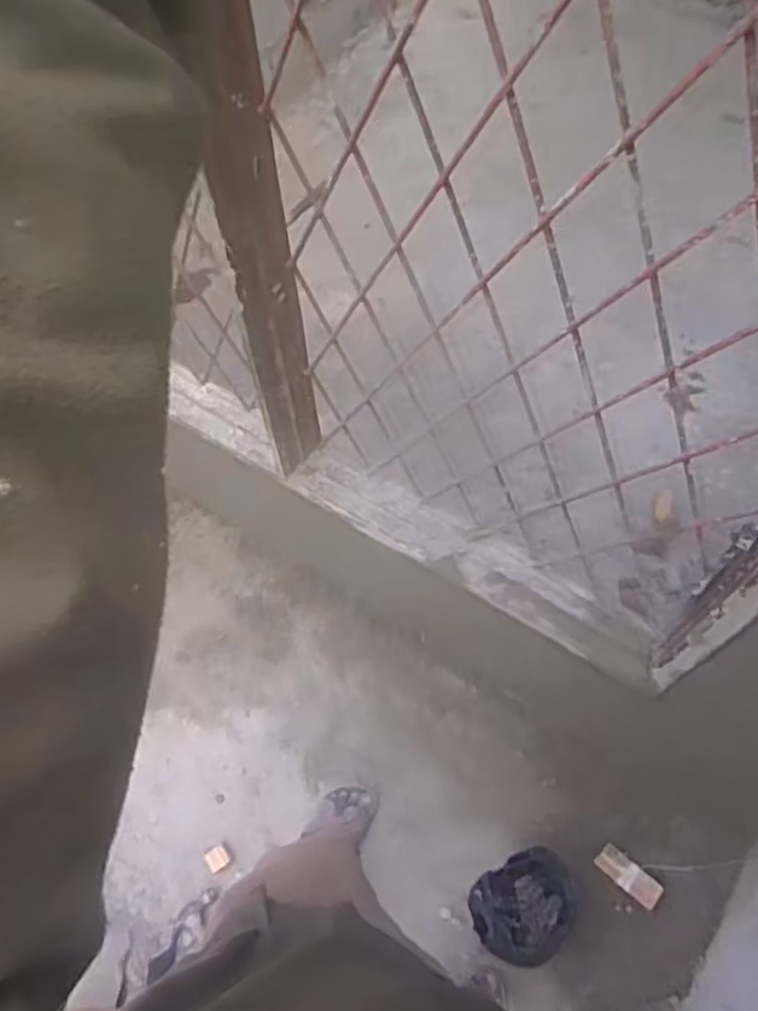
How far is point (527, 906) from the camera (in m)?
1.327
